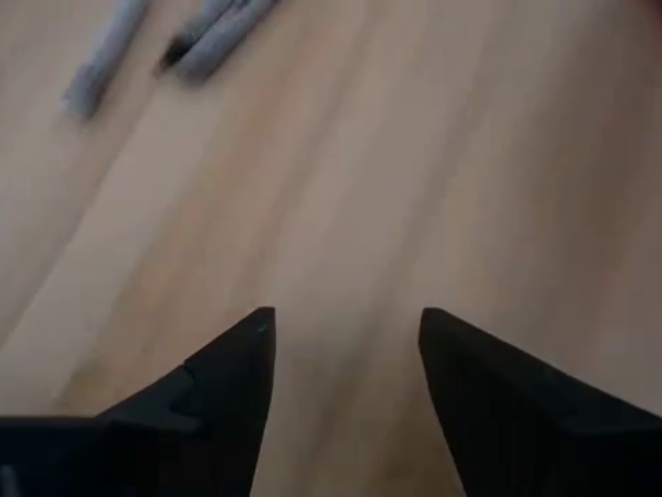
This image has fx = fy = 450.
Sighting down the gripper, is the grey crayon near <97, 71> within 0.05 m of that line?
no
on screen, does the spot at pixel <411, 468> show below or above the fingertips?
In the camera image, the spot at pixel <411, 468> is below the fingertips.
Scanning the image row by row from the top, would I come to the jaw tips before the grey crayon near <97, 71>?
No.
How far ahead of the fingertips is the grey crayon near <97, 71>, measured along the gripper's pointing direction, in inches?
Close to 2.1 in.
